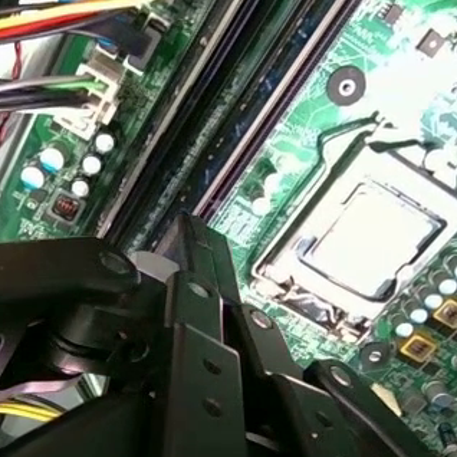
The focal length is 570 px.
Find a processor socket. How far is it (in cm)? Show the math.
Pixel: (374, 217)
Opposite edges: (314, 322), (407, 160)
Apparent size = √((407 - 314)² + (322 - 160)²) = 187 px
Real size ≈ 6.8 cm
Depth = focal length × real size / apparent size = 570 × 6.8 / 187 = 20.7 cm
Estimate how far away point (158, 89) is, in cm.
17.9
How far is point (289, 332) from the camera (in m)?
0.225
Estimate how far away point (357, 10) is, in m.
0.165
